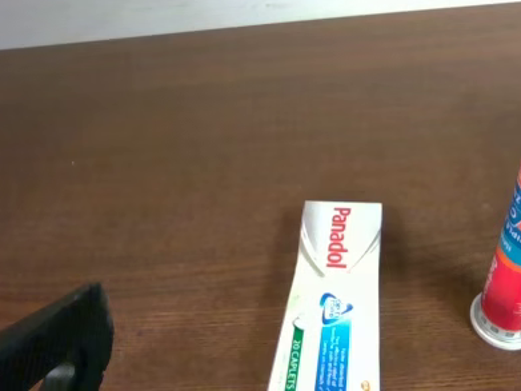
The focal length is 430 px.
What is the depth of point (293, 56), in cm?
50.9
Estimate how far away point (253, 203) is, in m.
0.326
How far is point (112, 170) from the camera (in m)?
0.372
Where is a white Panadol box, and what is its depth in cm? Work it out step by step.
Position in the image: (327, 352)
Edges: (289, 296), (377, 296)
Size in the image = 377 - 289 = 88 px
Physical size ≈ 4.6 cm
Depth = focal length × physical size / size in the image = 430 × 4.6 / 88 = 22.5 cm
